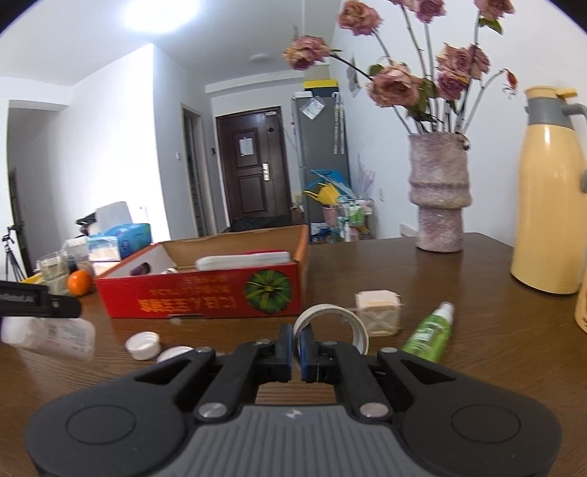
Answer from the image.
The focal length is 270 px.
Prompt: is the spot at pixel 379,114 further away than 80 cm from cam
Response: yes

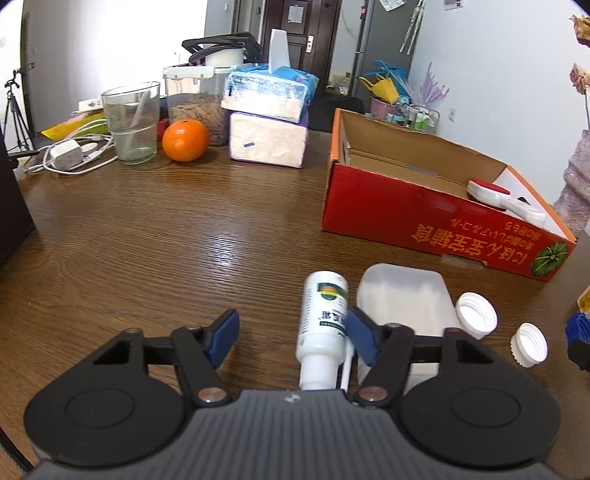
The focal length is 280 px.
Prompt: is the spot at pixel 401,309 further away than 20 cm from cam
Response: no

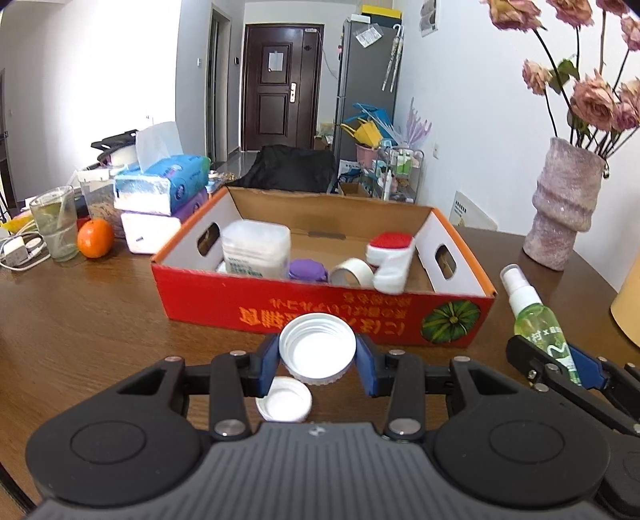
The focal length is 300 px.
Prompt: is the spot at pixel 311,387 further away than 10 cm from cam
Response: yes

